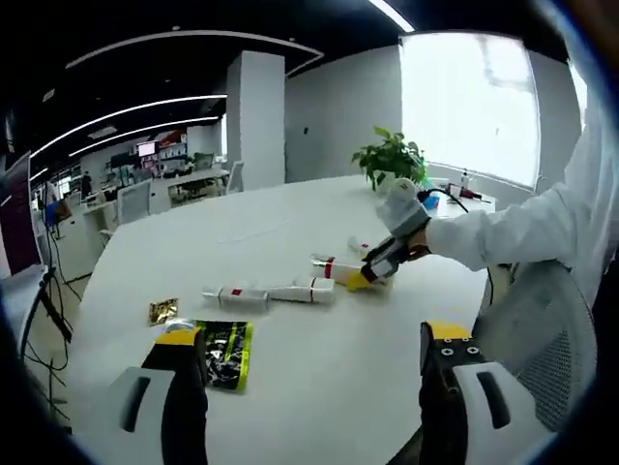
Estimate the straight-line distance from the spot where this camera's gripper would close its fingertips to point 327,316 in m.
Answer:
0.200

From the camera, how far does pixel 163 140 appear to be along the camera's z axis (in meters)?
4.179

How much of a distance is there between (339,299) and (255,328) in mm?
150

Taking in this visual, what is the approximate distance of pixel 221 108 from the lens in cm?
467.0

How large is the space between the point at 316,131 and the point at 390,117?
138.0 centimetres

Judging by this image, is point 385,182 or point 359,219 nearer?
point 359,219

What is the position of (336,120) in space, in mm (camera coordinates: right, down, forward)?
(356, -1752, 2859)

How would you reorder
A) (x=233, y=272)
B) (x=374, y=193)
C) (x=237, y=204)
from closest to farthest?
(x=233, y=272) < (x=237, y=204) < (x=374, y=193)

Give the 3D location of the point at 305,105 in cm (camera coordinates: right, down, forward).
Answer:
(-15.0, -233.9, 324.4)

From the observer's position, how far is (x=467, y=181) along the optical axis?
3.778 ft

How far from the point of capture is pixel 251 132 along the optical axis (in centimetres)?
260.3

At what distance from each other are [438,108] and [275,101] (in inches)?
90.45

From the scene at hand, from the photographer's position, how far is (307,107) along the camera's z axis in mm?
3232

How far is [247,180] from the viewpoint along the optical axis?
2.808m

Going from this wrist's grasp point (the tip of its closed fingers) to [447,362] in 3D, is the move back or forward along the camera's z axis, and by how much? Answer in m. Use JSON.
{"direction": "back", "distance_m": 0.066}

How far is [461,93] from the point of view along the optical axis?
4.703 feet

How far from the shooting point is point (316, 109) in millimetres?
3086

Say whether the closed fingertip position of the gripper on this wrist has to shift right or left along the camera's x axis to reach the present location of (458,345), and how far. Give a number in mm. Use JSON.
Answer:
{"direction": "right", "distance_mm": 72}

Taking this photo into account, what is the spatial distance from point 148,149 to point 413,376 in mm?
5598

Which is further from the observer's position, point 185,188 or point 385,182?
point 185,188

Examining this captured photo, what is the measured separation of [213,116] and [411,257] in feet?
21.210

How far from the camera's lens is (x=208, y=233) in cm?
59.6

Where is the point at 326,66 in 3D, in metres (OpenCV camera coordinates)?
(0.224, -2.846, 2.656)

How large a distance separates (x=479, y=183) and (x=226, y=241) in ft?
7.866

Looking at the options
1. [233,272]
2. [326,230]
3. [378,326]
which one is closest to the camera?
[378,326]

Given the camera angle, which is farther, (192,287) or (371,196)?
(371,196)

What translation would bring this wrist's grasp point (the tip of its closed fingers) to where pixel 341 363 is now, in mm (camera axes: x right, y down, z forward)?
(39, 118, 100)
